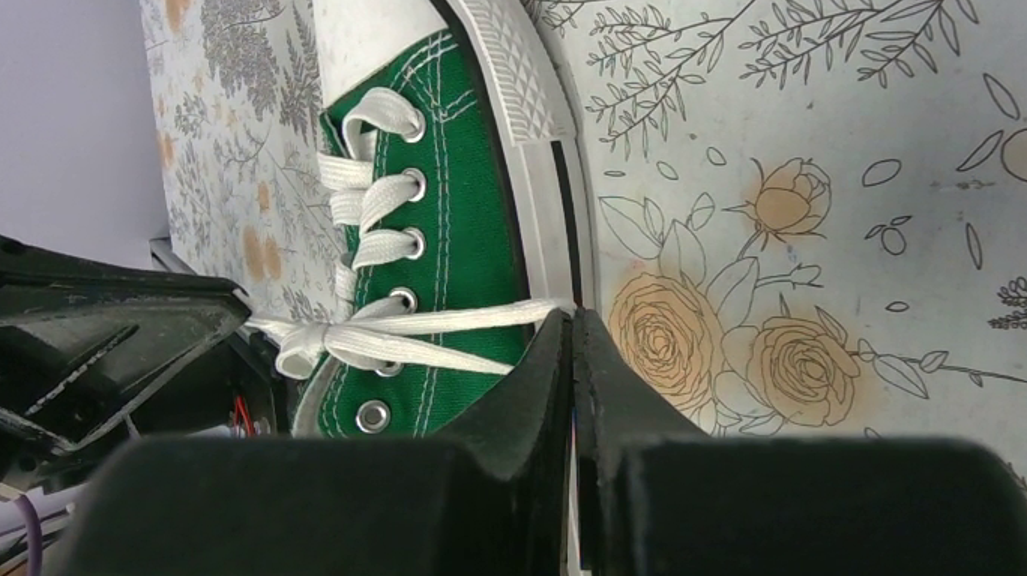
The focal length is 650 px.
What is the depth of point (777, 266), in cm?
15.0
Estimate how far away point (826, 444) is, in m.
0.03
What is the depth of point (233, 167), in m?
0.44
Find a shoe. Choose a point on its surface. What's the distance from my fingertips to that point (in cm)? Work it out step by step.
Where the fingertips would meet: pixel (574, 322), depth ≈ 14.9 cm
Shoe: pixel (451, 164), depth ≈ 18.1 cm
Forward = object depth − fingertip depth = 18.1 − 14.9 = 3.2 cm
Right of the fingertips ≈ -3.5 cm
Down from the fingertips ≈ -4.0 cm
Distance = √(forward² + right² + down²) = √(3.2² + (-3.5)² + (-4.0)²) = 6.2 cm
